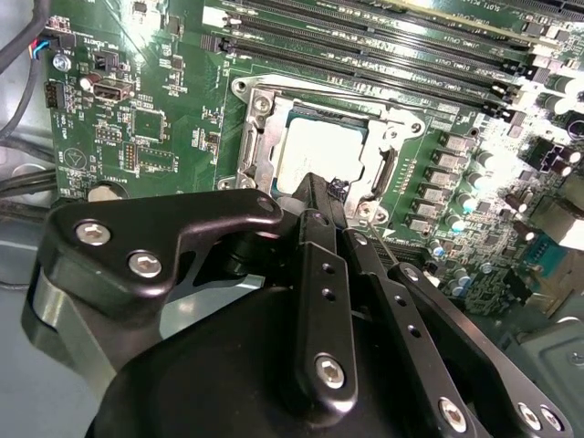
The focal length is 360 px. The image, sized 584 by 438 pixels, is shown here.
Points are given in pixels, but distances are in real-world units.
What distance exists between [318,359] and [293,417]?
0.034 feet

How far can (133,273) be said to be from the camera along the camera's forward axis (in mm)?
68

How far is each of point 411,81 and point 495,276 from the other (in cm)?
14.8

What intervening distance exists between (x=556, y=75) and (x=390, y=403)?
0.617 feet

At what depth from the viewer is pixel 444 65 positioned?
0.175 m

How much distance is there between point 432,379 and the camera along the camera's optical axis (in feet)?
0.233

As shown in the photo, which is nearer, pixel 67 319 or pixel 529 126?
pixel 67 319

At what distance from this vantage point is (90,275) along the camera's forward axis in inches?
2.58

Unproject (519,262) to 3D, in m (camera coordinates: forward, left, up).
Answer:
(0.236, -0.151, -0.030)

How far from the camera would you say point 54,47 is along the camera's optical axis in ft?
0.555

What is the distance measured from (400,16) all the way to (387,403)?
16.1cm

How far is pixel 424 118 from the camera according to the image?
18.9 centimetres

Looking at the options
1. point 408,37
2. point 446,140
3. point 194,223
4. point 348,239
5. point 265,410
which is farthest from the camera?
point 446,140

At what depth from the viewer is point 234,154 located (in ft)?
0.654

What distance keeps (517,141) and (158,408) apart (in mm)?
215

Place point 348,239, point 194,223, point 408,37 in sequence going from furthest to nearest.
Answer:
point 408,37
point 348,239
point 194,223

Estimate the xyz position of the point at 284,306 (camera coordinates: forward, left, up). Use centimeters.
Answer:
(8.4, 0.1, -2.1)

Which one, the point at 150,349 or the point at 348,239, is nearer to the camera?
the point at 150,349

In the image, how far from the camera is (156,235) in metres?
0.079

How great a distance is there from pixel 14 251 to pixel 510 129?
29.3 cm

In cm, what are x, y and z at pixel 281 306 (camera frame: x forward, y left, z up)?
(8.4, 0.2, -2.1)

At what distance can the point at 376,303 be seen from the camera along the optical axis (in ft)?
0.308

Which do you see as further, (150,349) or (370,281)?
(370,281)
